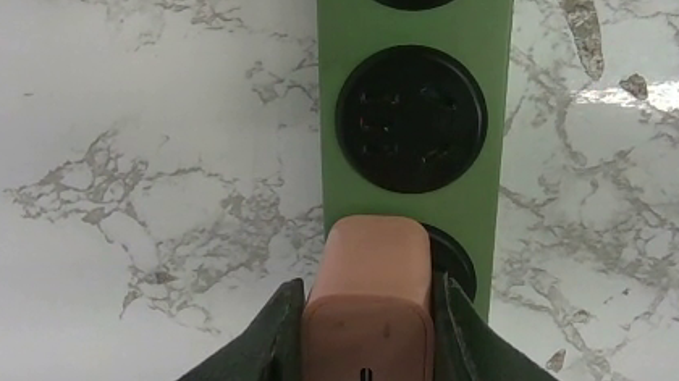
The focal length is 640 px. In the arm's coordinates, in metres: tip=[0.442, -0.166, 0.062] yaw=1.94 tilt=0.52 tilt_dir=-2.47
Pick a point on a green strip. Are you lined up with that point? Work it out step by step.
Green strip: pixel (469, 28)
Spot straight below the gripper: (372, 294)
Gap right in the image ≈ 0.019 m
Gap up in the image ≈ 0.058 m
Image right, in the arm's axes = (cos(yaw), sin(yaw)) = (cos(1.94), sin(1.94)) = (-0.361, 0.933)
Image up, in the arm's axes = (-sin(yaw), cos(yaw)) = (-0.933, -0.361)
Move = gap right · image right + gap up · image up = 0.019 · (-0.361, 0.933) + 0.058 · (-0.933, -0.361) = (-0.061, -0.003) m
New position = tip + move = (0.442, -0.166) + (-0.061, -0.003) = (0.381, -0.169) m
Length of the move = √((-0.061)² + (-0.003)²) = 0.061 m
Lined up (within 0.02 m)? 0.061 ≥ 0.02, so no
